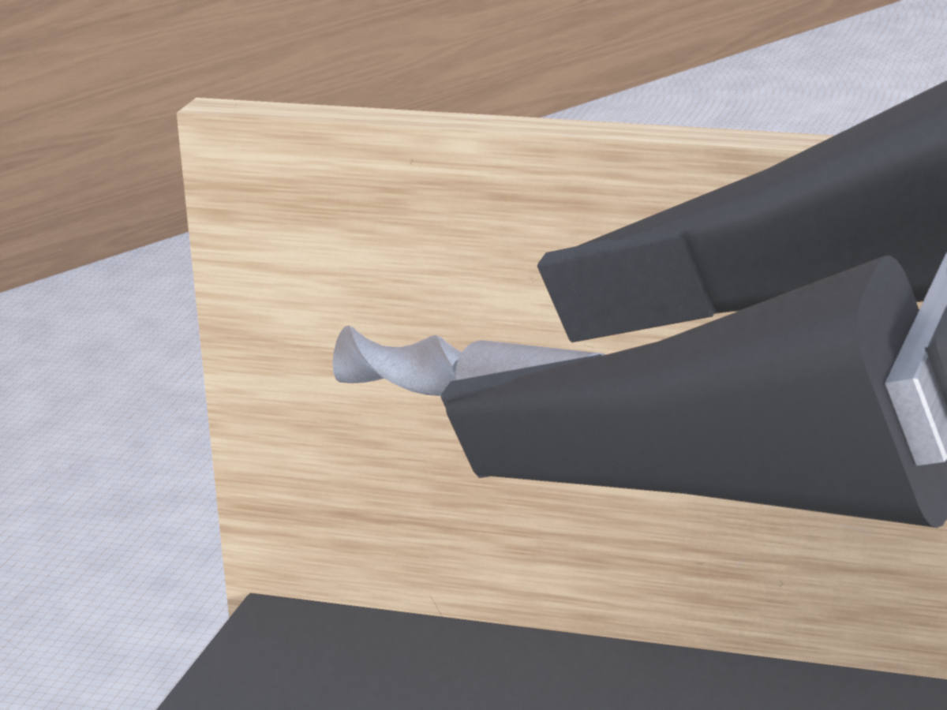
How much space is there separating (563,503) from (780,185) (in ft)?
1.843

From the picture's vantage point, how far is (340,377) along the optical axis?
1.773 feet

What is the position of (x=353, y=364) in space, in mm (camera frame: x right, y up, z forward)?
(-26, -2, 536)

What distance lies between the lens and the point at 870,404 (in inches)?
16.04

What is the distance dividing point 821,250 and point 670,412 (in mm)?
72

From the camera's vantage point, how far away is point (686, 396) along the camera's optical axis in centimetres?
43.0

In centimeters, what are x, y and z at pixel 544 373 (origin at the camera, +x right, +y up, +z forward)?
(1.3, -0.3, 46.2)

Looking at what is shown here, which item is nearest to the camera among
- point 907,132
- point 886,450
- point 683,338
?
point 886,450

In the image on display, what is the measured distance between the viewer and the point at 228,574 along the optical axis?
1.113 m

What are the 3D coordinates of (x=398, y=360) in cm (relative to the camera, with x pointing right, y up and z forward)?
(-1.6, -0.1, 52.0)

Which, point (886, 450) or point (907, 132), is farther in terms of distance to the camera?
point (907, 132)

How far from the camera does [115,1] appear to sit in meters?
3.431

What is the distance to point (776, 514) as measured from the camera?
3.319 ft

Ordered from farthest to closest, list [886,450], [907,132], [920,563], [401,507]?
[401,507]
[920,563]
[907,132]
[886,450]

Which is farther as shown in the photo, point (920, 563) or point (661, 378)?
point (920, 563)

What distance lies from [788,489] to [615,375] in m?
0.039

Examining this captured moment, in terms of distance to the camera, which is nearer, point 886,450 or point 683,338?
point 886,450

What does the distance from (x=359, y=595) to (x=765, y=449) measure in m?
0.682

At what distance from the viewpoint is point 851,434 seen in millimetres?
413

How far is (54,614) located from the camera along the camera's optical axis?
8.570 ft

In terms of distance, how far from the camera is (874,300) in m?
0.412

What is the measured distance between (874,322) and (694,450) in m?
0.044

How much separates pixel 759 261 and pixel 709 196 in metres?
0.019
